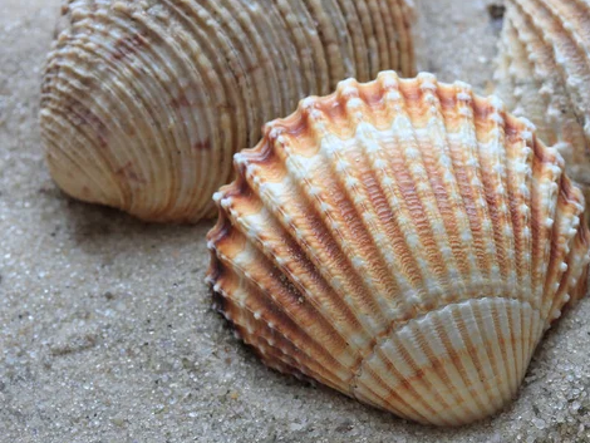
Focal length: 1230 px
**Could you check which is nearer to the camera, point (150, 256) or the seashell seen at (399, 246)? Format: JSON**
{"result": "seashell seen at (399, 246)"}

**Let me know the depth of point (214, 65). (in inches) Format: JSON**
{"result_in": 6.0}

**From the camera, how far is point (388, 197) in inches? Format: JSON**
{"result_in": 5.3}

